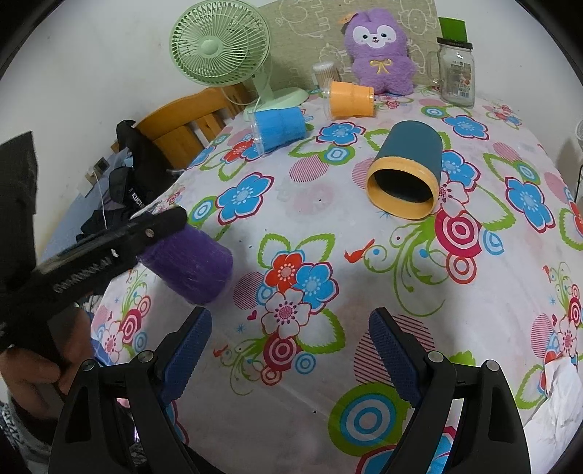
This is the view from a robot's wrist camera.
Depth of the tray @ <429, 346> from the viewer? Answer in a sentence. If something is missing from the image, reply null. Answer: null
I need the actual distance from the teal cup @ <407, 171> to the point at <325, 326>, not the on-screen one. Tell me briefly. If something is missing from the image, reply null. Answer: Straight line: 13 cm.
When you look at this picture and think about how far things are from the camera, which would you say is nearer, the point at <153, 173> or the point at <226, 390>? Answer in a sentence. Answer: Pretty sure it's the point at <226, 390>.
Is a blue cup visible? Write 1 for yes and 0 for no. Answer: 1
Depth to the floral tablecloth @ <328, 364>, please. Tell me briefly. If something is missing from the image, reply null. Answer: Roughly 14 cm from the viewpoint.
